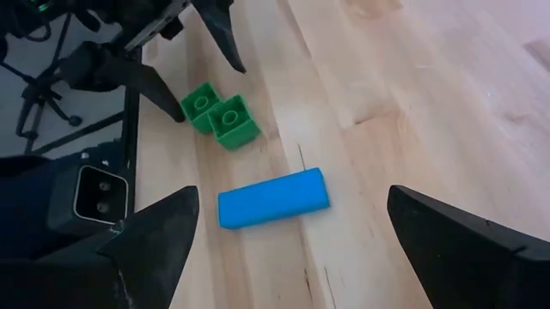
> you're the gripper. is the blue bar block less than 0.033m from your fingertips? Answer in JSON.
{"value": false}
